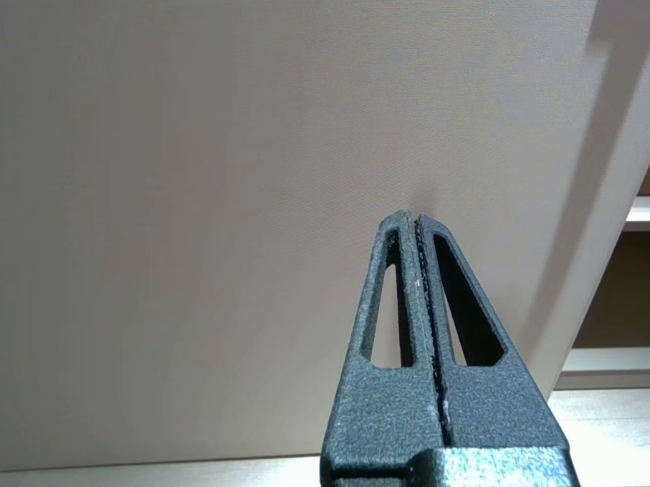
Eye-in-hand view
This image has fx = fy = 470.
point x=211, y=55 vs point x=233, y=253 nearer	point x=211, y=55
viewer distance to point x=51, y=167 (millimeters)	476
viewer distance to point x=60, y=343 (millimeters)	653
